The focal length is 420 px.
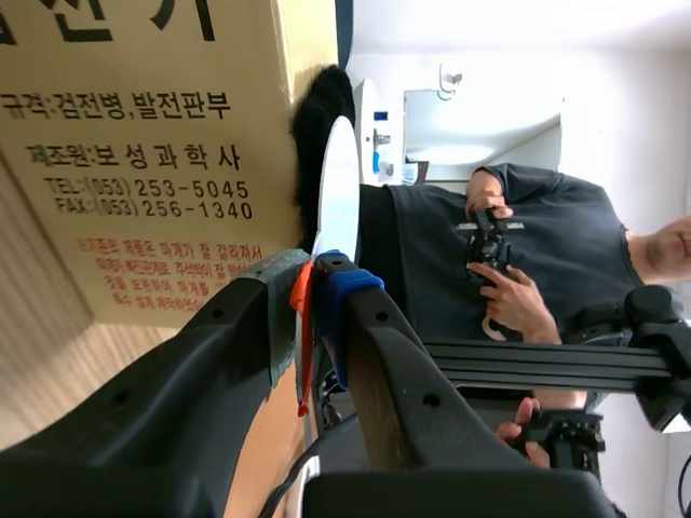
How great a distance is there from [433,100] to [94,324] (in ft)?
8.52

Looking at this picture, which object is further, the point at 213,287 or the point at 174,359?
the point at 213,287

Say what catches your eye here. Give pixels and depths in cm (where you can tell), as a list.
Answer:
- person [507,271]
- white disc [337,183]
- fur [315,108]: 12.6 cm

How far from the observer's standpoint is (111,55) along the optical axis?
110mm

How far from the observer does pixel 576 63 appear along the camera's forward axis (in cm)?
236.9

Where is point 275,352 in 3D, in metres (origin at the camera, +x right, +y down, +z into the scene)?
(-0.018, 0.023, 0.101)

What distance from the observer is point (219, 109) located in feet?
0.38

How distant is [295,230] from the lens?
0.14 metres

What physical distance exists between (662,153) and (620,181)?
0.882 feet

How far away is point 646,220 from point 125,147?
2881 mm

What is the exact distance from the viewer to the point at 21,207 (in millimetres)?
145

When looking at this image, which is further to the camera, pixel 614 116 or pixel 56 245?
pixel 614 116

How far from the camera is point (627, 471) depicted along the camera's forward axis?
2.46m

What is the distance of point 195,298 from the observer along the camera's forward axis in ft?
0.54

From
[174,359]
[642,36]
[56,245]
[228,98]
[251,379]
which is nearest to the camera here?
[174,359]

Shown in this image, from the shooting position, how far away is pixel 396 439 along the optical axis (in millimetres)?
60

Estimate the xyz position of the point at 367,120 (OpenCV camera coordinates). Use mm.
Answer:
(83, -723, 2246)

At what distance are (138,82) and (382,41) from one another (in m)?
2.51
